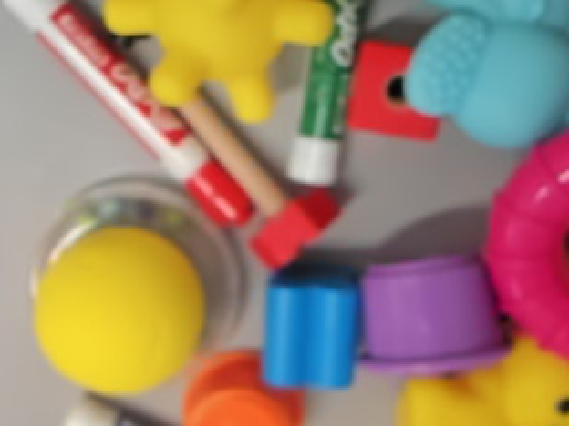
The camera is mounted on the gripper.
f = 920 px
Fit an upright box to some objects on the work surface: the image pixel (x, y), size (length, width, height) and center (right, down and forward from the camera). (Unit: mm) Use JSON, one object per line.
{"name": "purple toy cup", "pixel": [431, 315], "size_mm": [49, 38, 58], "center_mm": [52, 33, 346]}

